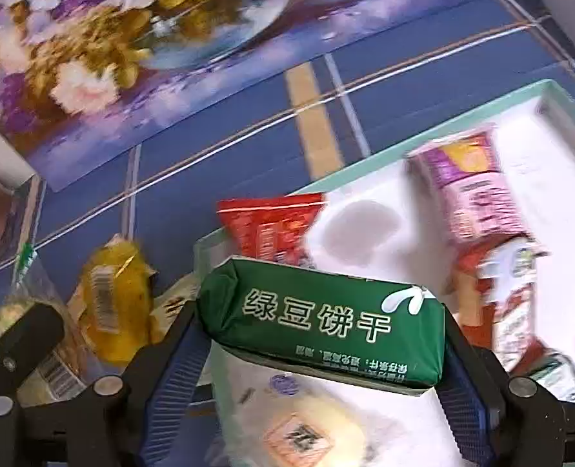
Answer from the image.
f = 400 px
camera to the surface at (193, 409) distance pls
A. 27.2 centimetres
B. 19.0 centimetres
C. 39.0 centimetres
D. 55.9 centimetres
A
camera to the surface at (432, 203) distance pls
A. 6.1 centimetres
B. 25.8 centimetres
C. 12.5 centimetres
B
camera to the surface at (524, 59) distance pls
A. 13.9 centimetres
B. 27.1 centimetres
B
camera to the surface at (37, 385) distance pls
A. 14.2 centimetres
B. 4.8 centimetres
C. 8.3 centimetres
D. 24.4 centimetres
A
